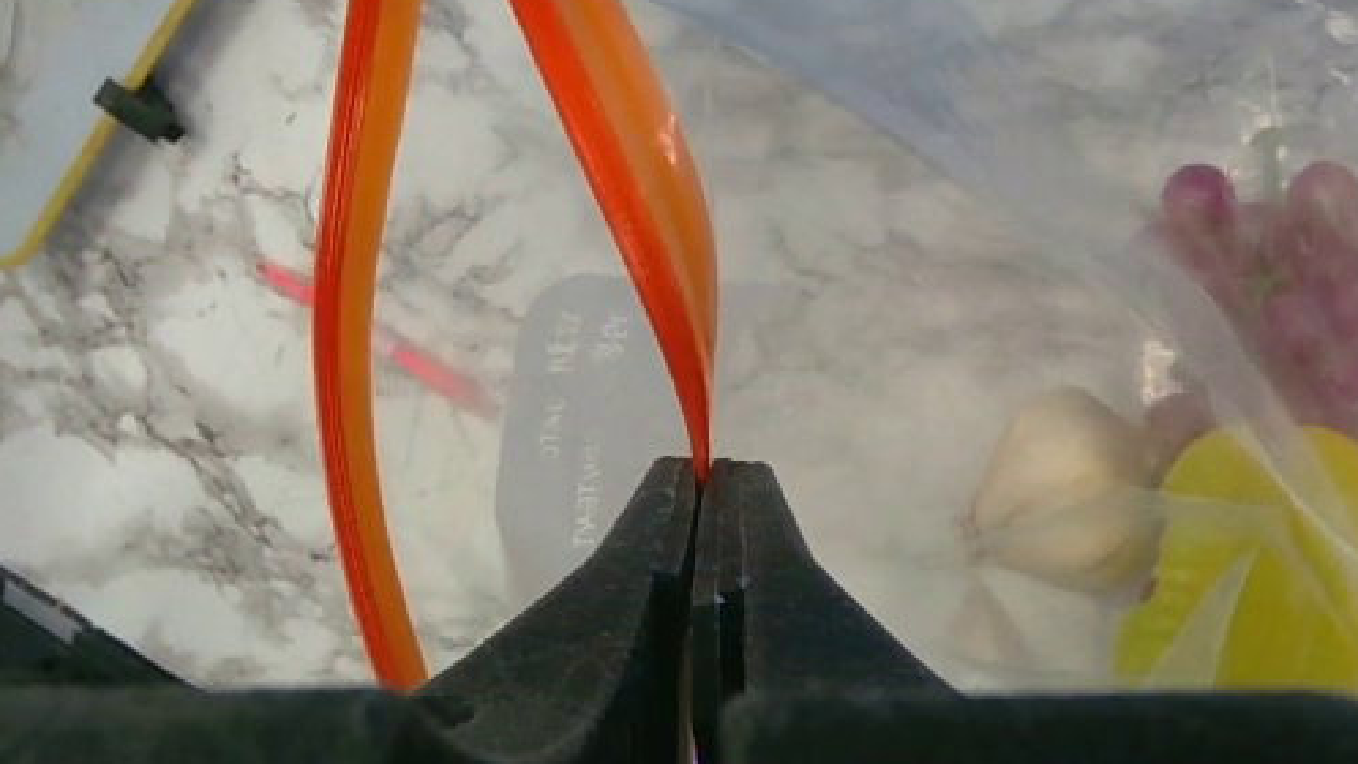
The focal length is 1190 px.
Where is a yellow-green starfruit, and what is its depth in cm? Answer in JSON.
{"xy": [1280, 577], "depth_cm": 27.8}
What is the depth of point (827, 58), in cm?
39.8
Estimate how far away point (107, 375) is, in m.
0.544
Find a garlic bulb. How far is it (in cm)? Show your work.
Pixel: (1062, 495)
Edge pixels: (1048, 581), (1103, 401)
Size in the image = √((1103 - 1048)² + (581 - 401)²) = 188 px
Physical size ≈ 5.4 cm
Distance from the camera = focal length · physical size / size in the image = 1190 · 5.4 / 188 = 34.2 cm
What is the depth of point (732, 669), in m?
0.088
